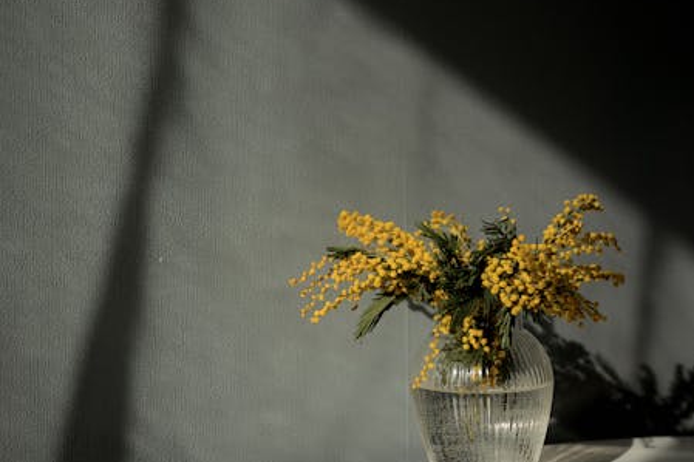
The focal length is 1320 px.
### how long is the yellow flower cluster @ (478, 268)
Use metres.
0.37m.

### What's the distance from my viewpoint to the ribbed glass vase @ (487, 424) (metres)?
1.40m.

### Let me know the depth of the yellow flower cluster @ (478, 268). Use metres.
1.45m.

